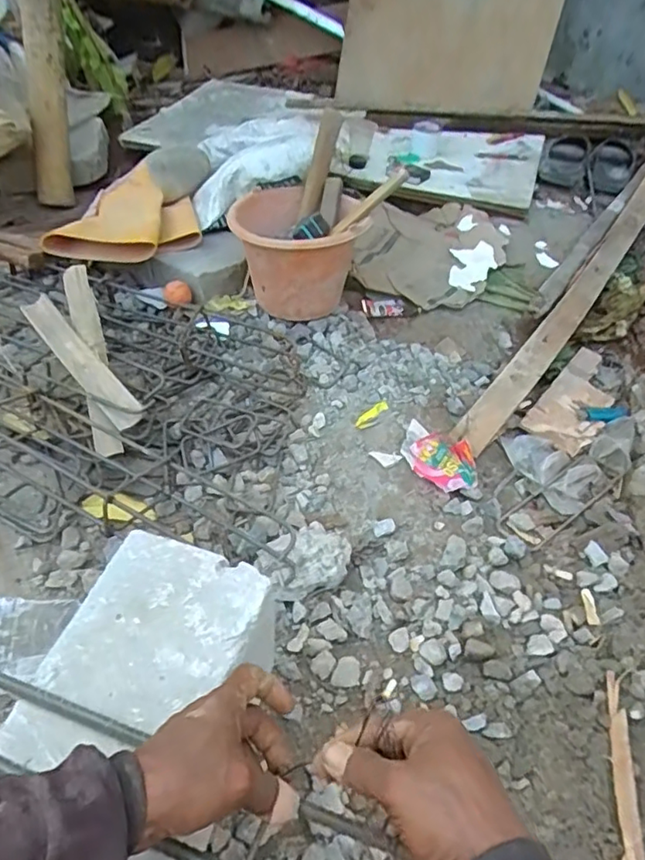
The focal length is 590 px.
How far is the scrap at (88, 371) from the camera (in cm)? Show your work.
Opposite edges: (30, 304), (135, 425)
Actual size ≈ 24.6 cm
Size in the image = √((135 − 30)² + (425 − 304)²) = 160 px
Distance from the camera = focal length × actual size / size in the image = 590 × 24.6 / 160 = 90.7 cm
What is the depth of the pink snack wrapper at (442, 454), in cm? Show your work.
Opposite edges: (402, 446), (477, 477)
Actual size ≈ 12.6 cm
Size in the image = √((477 − 402)² + (477 − 446)²) = 81 px
Distance from the camera = focal length × actual size / size in the image = 590 × 12.6 / 81 = 91.8 cm
